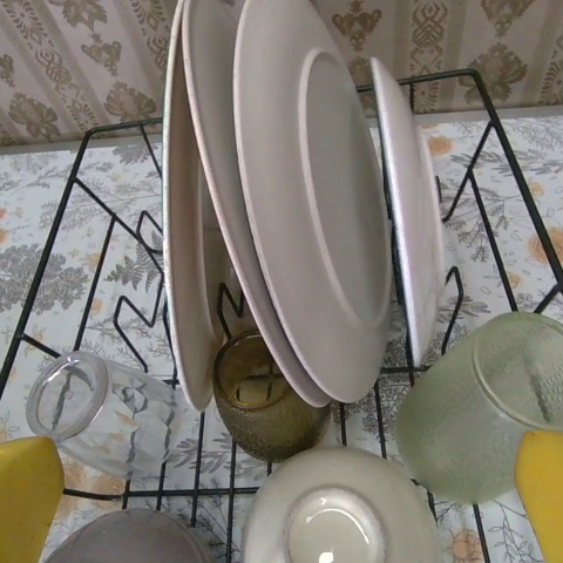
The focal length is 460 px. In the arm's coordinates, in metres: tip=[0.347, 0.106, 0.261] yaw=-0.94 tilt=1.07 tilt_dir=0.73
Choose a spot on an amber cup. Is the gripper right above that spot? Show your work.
Amber cup: at (262, 406)
Going straight down, the gripper lands at: (343, 542)
Gap right in the image ≈ -0.037 m
Gap up in the image ≈ 0.063 m
Image right, in the arm's axes = (cos(yaw), sin(yaw)) = (cos(-0.94), sin(-0.94)) = (0.590, -0.808)
Image up, in the arm's axes = (-sin(yaw), cos(yaw)) = (0.808, 0.590)
Move = gap right × image right + gap up × image up = -0.037 × (0.590, -0.808) + 0.063 × (0.808, 0.590) = (0.029, 0.067) m
Target = tip + move = (0.347, 0.106) + (0.029, 0.067) = (0.376, 0.173) m
Distance to move = √(0.029² + 0.067²) = 0.073 m
Lined up (within 0.02 m)? 0.073 ≥ 0.02, so no
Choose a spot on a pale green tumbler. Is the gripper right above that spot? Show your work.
Pale green tumbler: at (496, 406)
Going straight down, the gripper lands at: (343, 542)
Gap right in the image ≈ 0.073 m
Gap up in the image ≈ 0.044 m
Image right, in the arm's axes = (cos(yaw), sin(yaw)) = (cos(-0.94), sin(-0.94)) = (0.590, -0.808)
Image up, in the arm's axes = (-sin(yaw), cos(yaw)) = (0.808, 0.590)
Move = gap right × image right + gap up × image up = 0.073 × (0.590, -0.808) + 0.044 × (0.808, 0.590) = (0.079, -0.033) m
Target = tip + move = (0.347, 0.106) + (0.079, -0.033) = (0.426, 0.073) m
Distance to move = √(0.079² + (-0.033)²) = 0.086 m
Lined up (within 0.02 m)? 0.086 ≥ 0.02, so no
